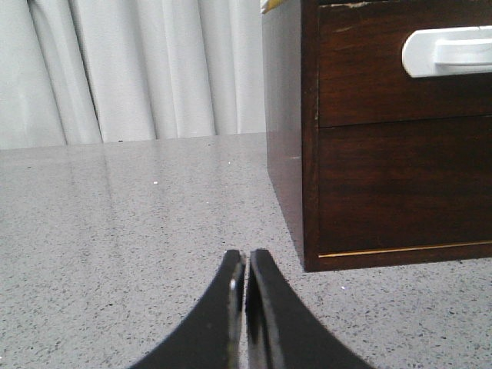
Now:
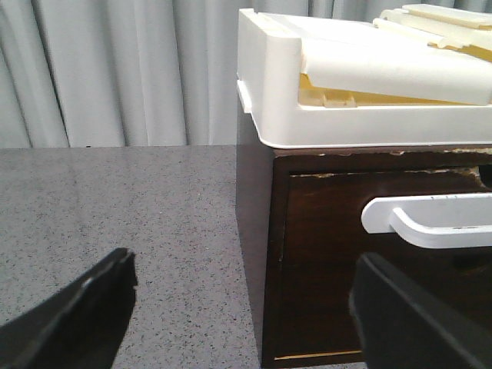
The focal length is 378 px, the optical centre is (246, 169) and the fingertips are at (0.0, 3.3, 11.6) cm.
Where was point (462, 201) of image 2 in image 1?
out of view
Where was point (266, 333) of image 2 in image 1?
[306, 219]
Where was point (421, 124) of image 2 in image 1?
out of view
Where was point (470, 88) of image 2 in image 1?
out of view
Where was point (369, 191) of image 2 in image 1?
[407, 24]
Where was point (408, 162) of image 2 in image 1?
out of view
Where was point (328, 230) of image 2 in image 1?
[366, 77]
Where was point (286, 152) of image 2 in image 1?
out of view
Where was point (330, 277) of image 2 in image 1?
[372, 141]
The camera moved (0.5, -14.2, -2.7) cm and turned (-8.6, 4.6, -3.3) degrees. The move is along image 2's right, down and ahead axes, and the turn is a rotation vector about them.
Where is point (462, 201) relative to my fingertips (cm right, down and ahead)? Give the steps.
In image 1: out of view, so can't triangulate
Estimated depth ~ 27.3 cm
Right of the camera ~ 15.4 cm
Down from the camera ~ 2.3 cm
From the fingertips = (right, down, depth) - fingertips = (15.4, 2.3, 27.3) - (0.0, 3.3, 11.6) = (15.4, -1.0, 15.7) cm
Would closing now pinch that exact spot? no
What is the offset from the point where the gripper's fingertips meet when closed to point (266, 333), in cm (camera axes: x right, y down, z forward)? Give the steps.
In image 1: (306, 219)
Lens distortion: small
Corrected for the turn = (306, 219) rotated by (8.6, -4.6, 3.3) degrees = (273, 164)
Parallax in y = 164 - 333 = -169 px
Pixels from centre = 164 - 169 = -5 px
Depth = (focal length * move down - pixels from centre * move ahead) / parallax = (378 * (-14.2) - (-5) * (-2.7)) / (-169) = (-5367.6 - 13.5) / (-169) = -5381.1 / (-169) = 31.8 cm
Right of the camera = (x - centre x) * depth / focal length = (266 - 246) * 31.8 / 378 = 1.7 cm
Down from the camera = (y - centre y) * depth / focal length = (333 - 169) * 31.8 / 378 = 13.8 cm
From the fingertips = (right, down, depth) - fingertips = (1.7, 13.8, 31.8) - (0.0, 3.3, 11.6) = (1.7, 10.5, 20.2) cm
Would closing now pinch that exact spot? no
